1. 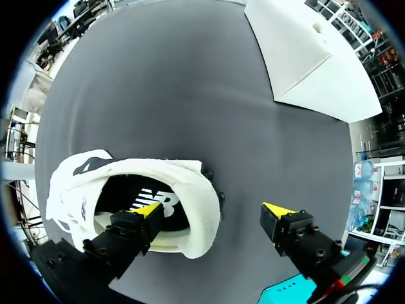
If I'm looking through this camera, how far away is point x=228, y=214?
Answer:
Around 0.174m
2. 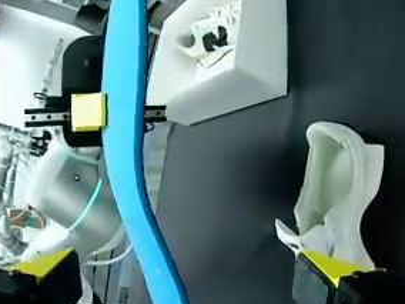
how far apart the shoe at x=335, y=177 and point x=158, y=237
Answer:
Around 0.320m
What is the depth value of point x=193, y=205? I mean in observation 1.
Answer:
Around 0.081m
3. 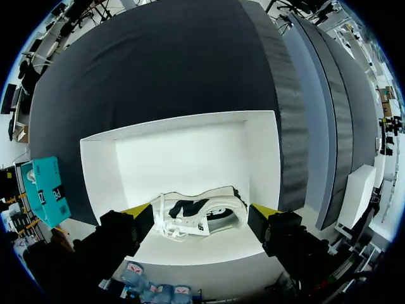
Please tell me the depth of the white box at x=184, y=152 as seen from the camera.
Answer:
Around 0.338m
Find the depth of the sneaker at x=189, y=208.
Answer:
Around 0.286m
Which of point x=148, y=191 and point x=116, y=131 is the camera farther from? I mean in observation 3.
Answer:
Point x=148, y=191
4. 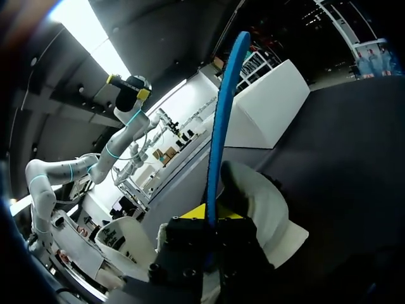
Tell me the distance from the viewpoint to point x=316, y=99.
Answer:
Around 0.279m
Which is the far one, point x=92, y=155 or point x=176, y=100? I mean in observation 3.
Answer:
Point x=176, y=100
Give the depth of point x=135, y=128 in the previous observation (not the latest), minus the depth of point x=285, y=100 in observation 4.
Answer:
-0.085m
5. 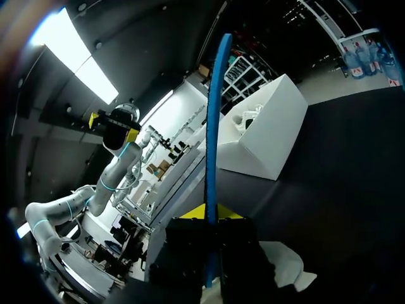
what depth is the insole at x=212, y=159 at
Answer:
Around 0.086m
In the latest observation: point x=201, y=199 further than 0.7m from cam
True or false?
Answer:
False
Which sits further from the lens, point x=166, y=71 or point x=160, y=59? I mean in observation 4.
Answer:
Point x=166, y=71
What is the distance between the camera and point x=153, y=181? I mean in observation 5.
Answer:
Around 4.019m
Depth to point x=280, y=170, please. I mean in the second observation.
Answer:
Around 0.539m
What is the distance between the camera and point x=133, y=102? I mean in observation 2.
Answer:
Around 0.139m
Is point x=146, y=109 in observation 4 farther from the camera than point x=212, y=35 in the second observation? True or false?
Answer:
True
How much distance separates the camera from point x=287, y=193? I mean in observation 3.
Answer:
Around 0.363m
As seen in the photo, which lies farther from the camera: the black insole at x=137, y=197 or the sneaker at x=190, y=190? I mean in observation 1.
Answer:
The black insole
